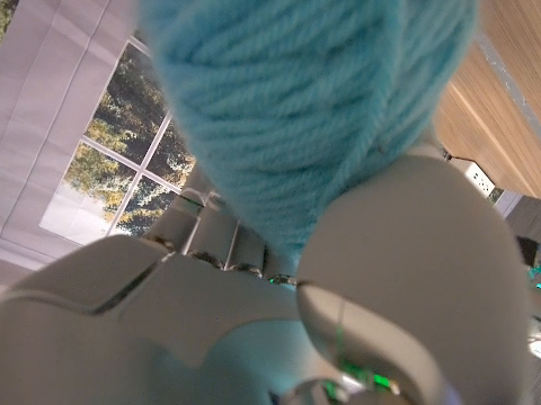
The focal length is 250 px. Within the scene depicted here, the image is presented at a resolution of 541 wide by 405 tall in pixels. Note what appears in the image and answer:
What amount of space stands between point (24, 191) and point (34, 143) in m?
0.09

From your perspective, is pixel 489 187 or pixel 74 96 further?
pixel 489 187

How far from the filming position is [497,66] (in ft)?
1.32

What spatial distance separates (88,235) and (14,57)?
321 millimetres

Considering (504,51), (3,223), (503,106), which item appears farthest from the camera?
(3,223)

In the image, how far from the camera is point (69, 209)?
1.766ft

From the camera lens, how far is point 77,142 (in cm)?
51.1

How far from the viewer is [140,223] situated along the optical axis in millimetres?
579

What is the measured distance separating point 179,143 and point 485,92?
0.61m

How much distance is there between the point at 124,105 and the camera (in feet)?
1.68

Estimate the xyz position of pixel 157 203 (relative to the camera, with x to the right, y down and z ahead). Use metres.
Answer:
(-0.257, 0.003, 0.576)

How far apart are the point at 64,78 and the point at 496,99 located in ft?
2.63

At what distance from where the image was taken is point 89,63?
1.584ft

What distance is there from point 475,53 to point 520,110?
5.70 inches

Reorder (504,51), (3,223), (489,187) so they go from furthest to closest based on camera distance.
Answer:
(489,187)
(3,223)
(504,51)

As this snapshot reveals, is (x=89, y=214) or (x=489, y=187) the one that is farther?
(x=489, y=187)

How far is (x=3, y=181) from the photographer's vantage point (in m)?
0.50

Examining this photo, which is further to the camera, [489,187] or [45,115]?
[489,187]

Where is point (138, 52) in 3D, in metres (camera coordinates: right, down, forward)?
(-0.253, -0.265, 0.496)

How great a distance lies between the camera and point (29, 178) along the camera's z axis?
1.668 ft

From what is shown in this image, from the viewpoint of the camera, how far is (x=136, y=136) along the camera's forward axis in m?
0.53

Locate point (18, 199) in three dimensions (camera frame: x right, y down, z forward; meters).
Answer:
(-0.501, -0.004, 0.513)

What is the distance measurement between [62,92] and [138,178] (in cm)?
18.6
